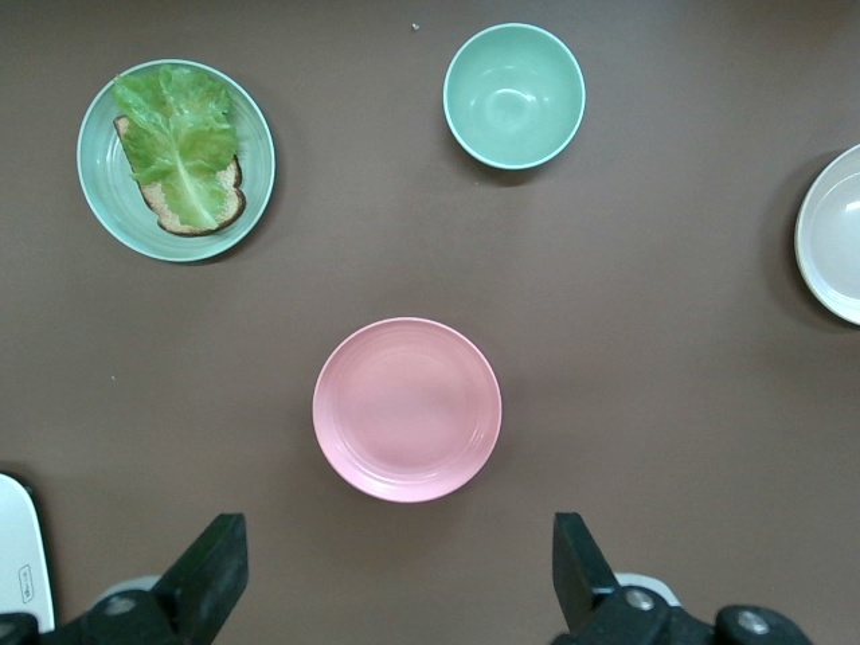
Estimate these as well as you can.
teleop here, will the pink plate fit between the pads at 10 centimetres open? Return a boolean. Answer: False
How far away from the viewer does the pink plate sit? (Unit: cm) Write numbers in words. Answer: Fifty-seven centimetres
